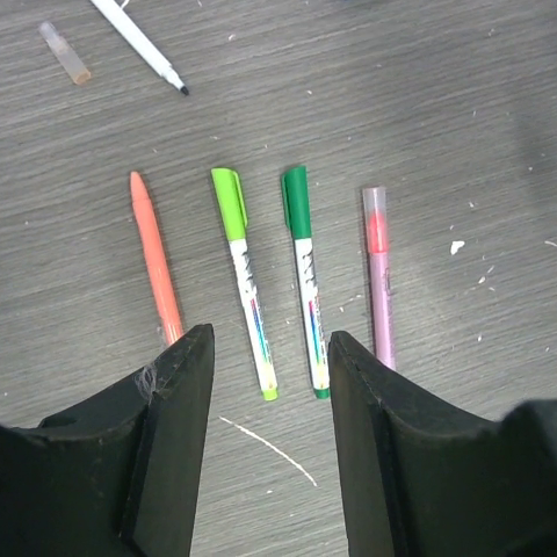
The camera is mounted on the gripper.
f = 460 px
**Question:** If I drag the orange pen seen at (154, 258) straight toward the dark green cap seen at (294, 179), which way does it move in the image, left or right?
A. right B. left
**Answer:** A.

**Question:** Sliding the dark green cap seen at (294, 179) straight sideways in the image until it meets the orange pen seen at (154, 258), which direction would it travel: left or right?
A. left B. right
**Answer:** A.

